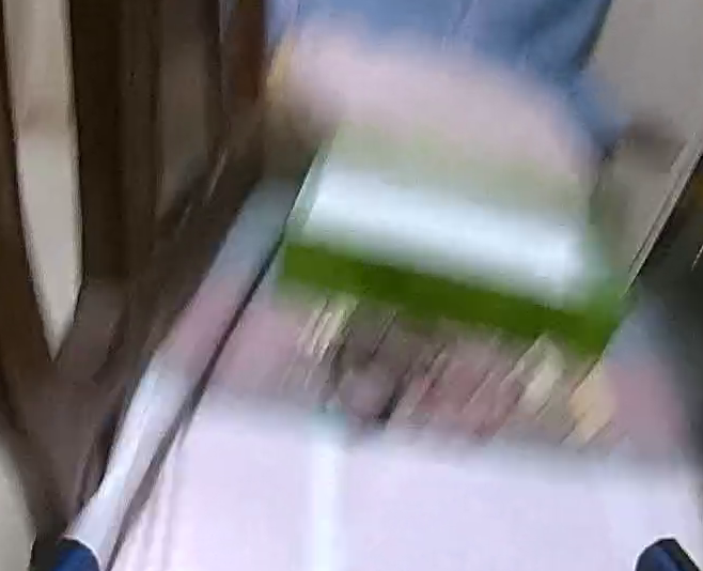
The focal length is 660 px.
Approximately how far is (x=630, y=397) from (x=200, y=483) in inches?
14.07

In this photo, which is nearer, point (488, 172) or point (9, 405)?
point (9, 405)

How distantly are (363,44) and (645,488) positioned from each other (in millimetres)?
709

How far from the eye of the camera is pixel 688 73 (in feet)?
4.051

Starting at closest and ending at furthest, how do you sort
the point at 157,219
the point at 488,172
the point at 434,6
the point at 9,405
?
1. the point at 9,405
2. the point at 157,219
3. the point at 488,172
4. the point at 434,6

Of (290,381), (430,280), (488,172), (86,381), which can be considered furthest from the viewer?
(488,172)

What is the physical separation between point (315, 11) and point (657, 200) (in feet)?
2.898

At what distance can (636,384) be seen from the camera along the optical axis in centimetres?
52.7

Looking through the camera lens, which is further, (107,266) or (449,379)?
(449,379)

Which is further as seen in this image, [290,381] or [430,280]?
[430,280]

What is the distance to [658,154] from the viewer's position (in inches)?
44.85

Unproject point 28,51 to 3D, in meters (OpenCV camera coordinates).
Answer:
(-0.764, -0.573, 1.363)

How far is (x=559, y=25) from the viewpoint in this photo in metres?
1.169

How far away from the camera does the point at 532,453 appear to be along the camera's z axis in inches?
17.40

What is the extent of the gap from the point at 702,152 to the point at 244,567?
4.610 feet

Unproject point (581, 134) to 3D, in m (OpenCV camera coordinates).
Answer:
(0.401, -0.273, 1.089)

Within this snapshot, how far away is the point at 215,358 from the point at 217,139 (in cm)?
15.8

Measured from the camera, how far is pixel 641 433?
48.0 centimetres

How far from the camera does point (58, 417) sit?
265 millimetres

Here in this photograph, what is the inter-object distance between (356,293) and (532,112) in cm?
47.6

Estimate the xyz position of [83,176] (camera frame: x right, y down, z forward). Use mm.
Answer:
(-130, -55, 301)

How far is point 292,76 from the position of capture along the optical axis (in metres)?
0.711

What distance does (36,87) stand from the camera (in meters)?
1.416
